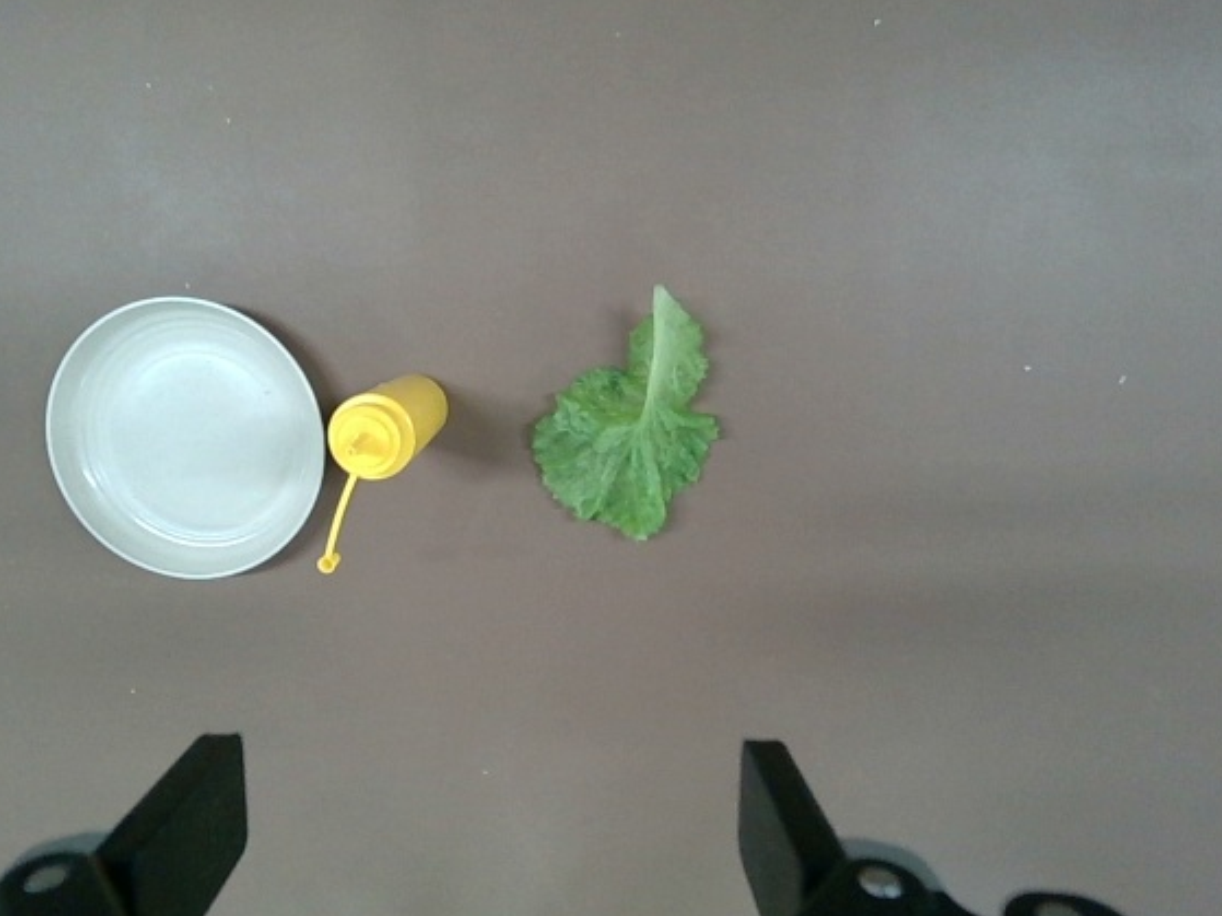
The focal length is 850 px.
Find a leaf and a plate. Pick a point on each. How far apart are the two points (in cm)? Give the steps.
Leaf: at (621, 447), depth ≈ 57.7 cm
Plate: at (184, 420), depth ≈ 60.0 cm
Offset across the image ≈ 31.0 cm
Depth offset = 60.0 - 57.7 = 2.3 cm
Total distance = sqrt(offset across the image^2 + depth offset^2) = sqrt(31.0^2 + 2.3^2) = 31.1 cm
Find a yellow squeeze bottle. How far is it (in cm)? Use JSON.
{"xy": [383, 427], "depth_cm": 44.6}
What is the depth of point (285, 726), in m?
0.65
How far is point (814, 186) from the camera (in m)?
0.56
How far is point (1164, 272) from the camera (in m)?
0.56
